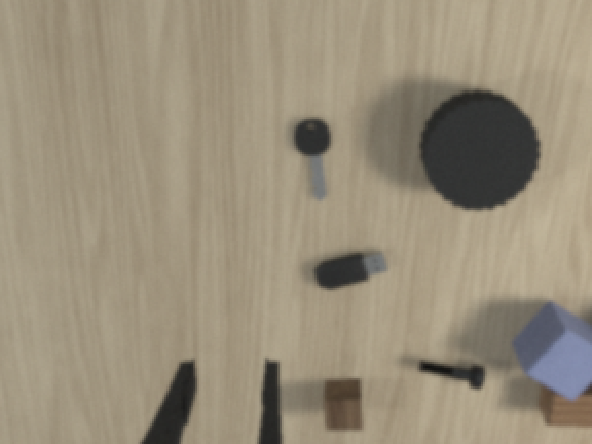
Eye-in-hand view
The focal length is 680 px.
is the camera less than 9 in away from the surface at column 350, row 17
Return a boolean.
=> False
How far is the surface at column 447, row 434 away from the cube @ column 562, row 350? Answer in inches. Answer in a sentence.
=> The estimated distance from the cube @ column 562, row 350 to the surface at column 447, row 434 is 4.3 in.
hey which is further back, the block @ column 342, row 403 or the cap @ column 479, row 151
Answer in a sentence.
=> Measured from the camera, the farther of the block @ column 342, row 403 and the cap @ column 479, row 151 is the block.
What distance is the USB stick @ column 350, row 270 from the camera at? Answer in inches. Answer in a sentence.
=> From the lens, the USB stick @ column 350, row 270 is about 15.5 in away.
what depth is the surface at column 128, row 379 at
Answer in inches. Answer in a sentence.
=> The surface at column 128, row 379 has a depth from the camera of 17.4 in.
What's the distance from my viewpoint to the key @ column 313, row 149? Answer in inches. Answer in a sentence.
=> The distance between the camera and the key @ column 313, row 149 comes out to 14.6 in.
